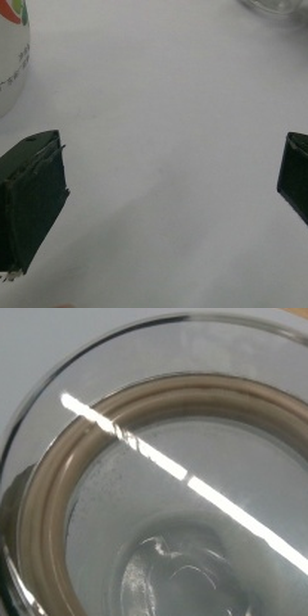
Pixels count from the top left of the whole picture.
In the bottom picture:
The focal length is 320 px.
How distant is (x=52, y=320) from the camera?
0.273 metres

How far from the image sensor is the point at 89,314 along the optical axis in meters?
0.278

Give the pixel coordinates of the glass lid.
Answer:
(222, 483)

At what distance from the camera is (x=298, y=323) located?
0.269 m

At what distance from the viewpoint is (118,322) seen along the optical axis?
0.272 metres
